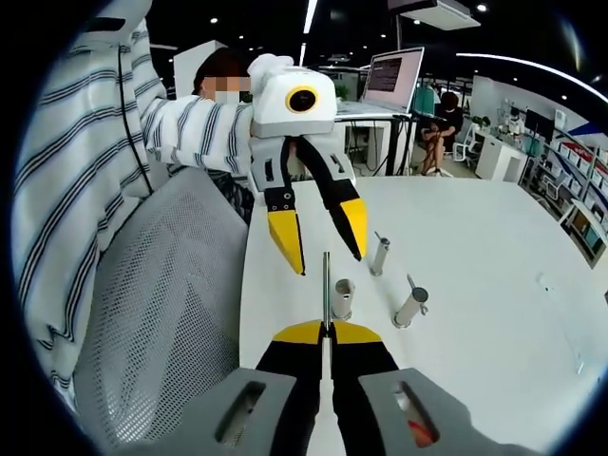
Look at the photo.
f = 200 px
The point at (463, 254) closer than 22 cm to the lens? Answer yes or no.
No.

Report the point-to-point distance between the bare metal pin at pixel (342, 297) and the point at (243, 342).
About 13.2 cm.

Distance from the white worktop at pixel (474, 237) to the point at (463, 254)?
I get 7.6 cm.

